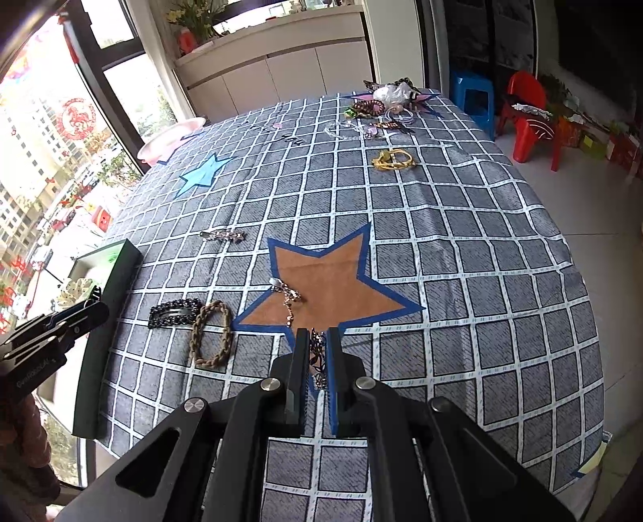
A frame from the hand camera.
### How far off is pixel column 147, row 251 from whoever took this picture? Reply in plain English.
31 centimeters, roughly.

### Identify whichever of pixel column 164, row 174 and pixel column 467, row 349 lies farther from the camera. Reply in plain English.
The farther one is pixel column 164, row 174.

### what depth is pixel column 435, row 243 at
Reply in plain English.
It's about 21 centimeters away.

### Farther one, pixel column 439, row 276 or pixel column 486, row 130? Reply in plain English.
pixel column 486, row 130

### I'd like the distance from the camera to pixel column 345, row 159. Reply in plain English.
It's roughly 31 centimeters from the lens.

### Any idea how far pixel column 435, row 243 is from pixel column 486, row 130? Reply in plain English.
They're about 166 centimeters apart.

